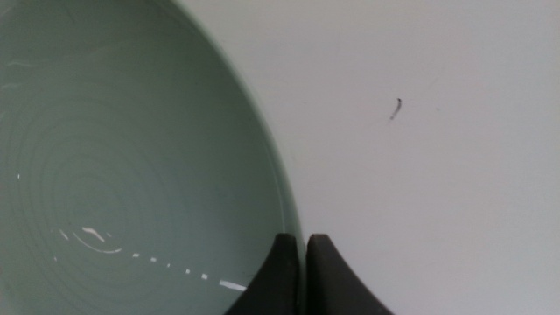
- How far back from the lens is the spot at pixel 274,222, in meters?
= 0.292
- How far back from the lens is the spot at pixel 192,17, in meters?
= 0.290
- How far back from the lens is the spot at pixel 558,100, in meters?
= 0.260
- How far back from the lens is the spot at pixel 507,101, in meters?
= 0.264
